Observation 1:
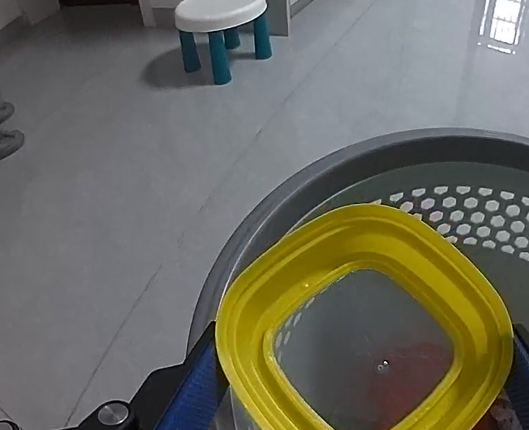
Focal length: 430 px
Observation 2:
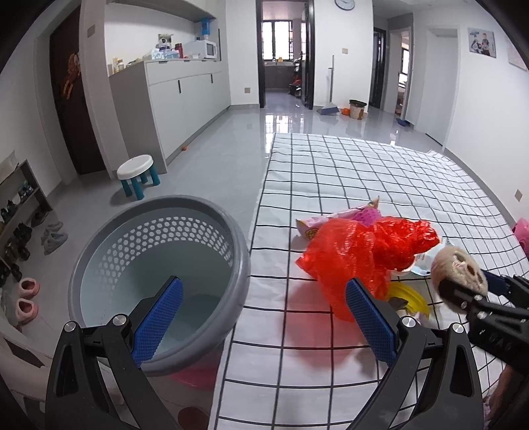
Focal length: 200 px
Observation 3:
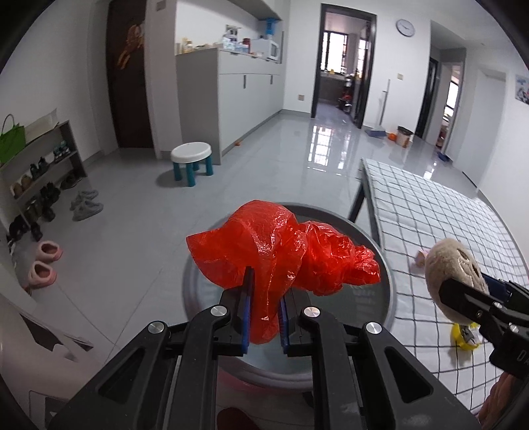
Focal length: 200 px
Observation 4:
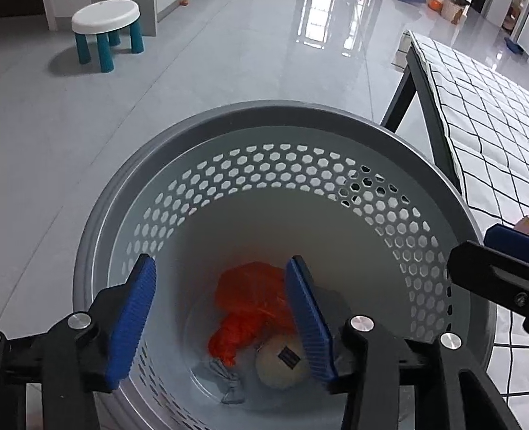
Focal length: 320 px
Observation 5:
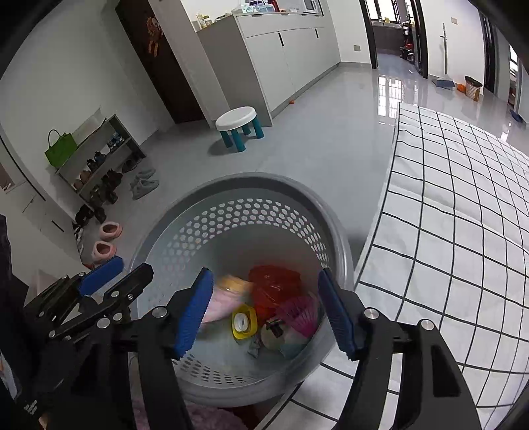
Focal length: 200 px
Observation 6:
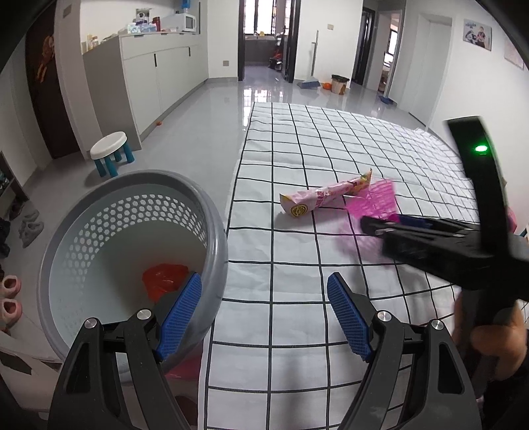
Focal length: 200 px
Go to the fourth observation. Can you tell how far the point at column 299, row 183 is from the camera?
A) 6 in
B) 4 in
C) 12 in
C) 12 in
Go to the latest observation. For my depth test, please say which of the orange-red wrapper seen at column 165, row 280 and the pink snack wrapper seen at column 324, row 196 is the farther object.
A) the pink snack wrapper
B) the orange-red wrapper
B) the orange-red wrapper
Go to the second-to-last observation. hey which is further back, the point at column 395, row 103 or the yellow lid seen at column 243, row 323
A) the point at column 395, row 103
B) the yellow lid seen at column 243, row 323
A) the point at column 395, row 103
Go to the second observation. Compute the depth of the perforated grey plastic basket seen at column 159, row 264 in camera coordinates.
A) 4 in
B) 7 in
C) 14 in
C) 14 in
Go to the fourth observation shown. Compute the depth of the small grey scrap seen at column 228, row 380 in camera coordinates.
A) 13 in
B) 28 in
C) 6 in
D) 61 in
A) 13 in
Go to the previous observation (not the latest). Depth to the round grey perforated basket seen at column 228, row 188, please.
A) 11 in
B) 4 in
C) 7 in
A) 11 in
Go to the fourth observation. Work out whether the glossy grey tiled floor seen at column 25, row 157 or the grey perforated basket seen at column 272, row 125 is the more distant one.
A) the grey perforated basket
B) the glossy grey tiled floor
B) the glossy grey tiled floor
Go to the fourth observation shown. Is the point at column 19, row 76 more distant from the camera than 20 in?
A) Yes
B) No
A) Yes
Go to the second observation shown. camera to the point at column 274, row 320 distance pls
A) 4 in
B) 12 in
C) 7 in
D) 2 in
C) 7 in
